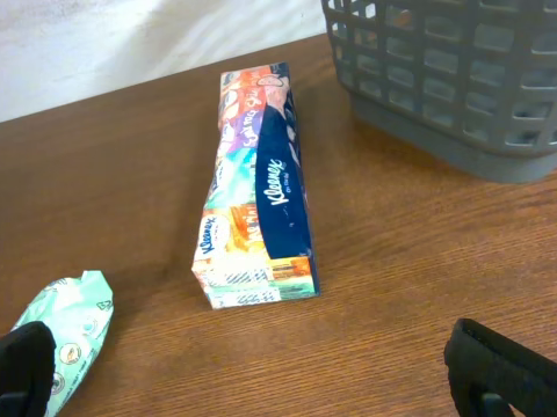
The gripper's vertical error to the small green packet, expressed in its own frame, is 8mm up.
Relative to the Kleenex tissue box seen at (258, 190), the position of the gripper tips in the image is lower.
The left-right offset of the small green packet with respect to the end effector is 45mm to the left.
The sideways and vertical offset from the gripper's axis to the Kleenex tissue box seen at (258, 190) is 4mm to the left and 29mm down.
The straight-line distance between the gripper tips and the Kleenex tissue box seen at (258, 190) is 169mm.
